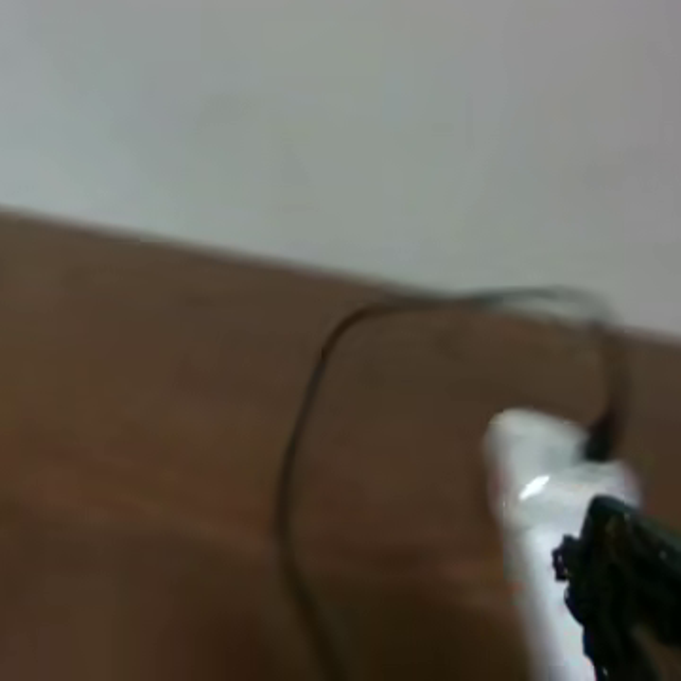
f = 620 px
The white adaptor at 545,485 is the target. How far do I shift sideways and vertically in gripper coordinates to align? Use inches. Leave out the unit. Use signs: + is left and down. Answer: -6.4, 5.9
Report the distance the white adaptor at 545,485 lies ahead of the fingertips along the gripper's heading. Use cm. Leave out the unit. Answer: 21.0
